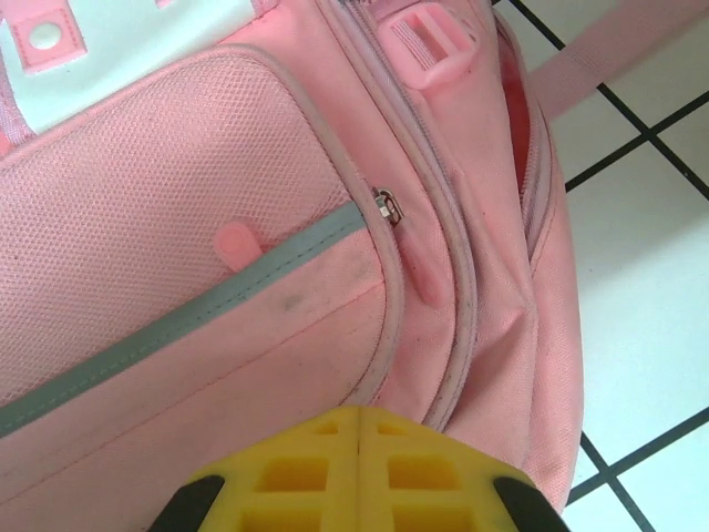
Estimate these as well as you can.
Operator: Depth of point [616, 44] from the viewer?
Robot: Approx. 0.199 m.
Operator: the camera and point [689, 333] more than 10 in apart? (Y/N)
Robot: N.
